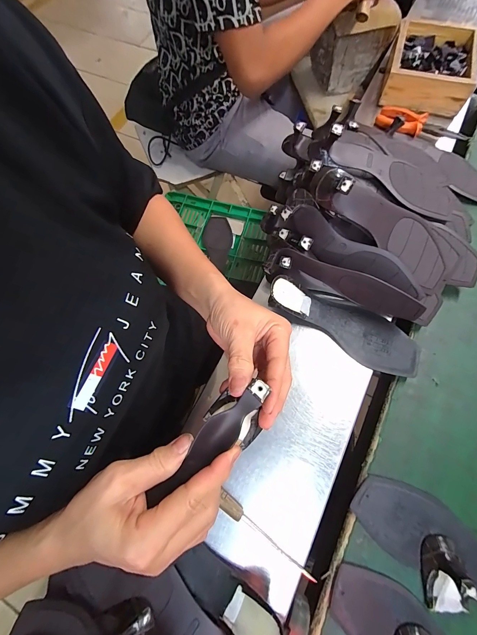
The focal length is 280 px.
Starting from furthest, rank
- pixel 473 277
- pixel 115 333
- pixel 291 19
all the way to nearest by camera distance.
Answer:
pixel 291 19 → pixel 473 277 → pixel 115 333

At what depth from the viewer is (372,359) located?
39.2cm

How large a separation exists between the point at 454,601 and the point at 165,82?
102.6 centimetres

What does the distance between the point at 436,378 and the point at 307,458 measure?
0.715ft

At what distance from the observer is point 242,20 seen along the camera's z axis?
19.29 inches

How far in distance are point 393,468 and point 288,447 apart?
13.7cm

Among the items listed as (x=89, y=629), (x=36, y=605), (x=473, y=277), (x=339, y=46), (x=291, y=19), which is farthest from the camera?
(x=339, y=46)

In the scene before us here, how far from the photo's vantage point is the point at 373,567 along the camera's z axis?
0.326 metres

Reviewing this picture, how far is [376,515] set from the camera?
0.343 meters

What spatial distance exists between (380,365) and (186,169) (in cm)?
76.6

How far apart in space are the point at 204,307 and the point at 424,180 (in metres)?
0.397

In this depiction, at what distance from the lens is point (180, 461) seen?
222mm

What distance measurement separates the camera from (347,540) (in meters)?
0.339

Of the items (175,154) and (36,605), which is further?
(175,154)

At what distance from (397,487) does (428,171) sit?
463 mm

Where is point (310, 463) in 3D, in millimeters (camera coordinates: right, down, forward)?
(89, 182, 354)

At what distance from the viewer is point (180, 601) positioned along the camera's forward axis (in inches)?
11.74

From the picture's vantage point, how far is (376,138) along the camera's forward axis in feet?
1.566

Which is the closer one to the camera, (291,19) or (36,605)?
(36,605)

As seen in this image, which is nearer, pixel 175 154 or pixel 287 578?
pixel 287 578

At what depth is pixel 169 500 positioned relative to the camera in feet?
0.669

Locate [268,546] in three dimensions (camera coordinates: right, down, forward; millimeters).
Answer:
(34, 261, 324)

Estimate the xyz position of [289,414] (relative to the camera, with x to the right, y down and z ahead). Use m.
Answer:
(0.068, 0.130, 0.377)
